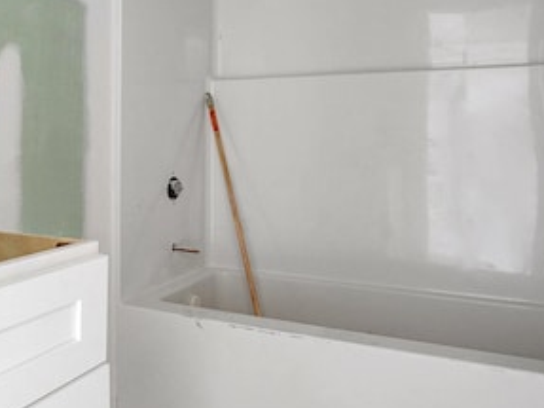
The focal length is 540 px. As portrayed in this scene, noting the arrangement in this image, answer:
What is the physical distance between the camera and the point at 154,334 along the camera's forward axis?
5.72ft

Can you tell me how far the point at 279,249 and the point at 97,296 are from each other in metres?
1.58

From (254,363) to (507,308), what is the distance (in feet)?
3.14

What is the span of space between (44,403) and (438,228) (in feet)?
5.64

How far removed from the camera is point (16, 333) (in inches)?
26.9

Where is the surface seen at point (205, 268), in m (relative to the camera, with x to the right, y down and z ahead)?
(-0.30, 0.27, 2.37)

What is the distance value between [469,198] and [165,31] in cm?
130

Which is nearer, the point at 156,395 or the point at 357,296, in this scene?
the point at 156,395

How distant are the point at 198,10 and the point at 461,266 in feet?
4.79

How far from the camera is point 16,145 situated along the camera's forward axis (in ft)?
4.48

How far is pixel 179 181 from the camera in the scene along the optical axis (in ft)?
7.13

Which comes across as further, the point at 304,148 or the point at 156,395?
the point at 304,148

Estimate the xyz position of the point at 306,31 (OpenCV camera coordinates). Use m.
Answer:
(0.13, -0.74, 2.29)

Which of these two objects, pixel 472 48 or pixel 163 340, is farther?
pixel 472 48

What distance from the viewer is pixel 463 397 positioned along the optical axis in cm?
148

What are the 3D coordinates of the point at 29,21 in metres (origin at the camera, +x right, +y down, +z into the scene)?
(-0.68, -0.51, 1.37)

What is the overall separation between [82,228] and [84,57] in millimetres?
540

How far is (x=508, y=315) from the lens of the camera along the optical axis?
81.0 inches

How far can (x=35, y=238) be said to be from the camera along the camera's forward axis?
877 mm

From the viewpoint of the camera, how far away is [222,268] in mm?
2386

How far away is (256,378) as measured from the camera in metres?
1.64
